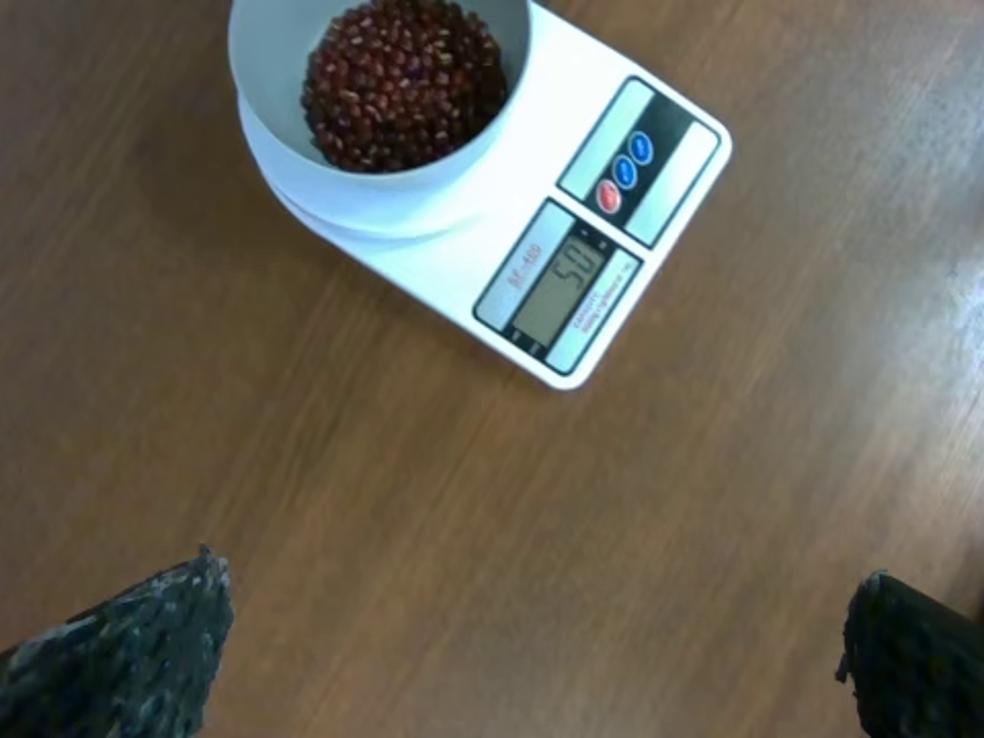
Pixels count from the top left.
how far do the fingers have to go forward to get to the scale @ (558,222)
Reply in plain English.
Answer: Looks like 244 mm.
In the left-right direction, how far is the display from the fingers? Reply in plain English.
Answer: Probably 10 mm right.
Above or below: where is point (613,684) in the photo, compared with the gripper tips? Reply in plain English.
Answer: Point (613,684) appears below the gripper tips in the photo.
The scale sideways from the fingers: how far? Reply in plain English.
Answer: 5 mm right or so.
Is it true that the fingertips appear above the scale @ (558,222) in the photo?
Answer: No.
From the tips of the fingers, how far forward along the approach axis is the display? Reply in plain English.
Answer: Roughly 231 mm.
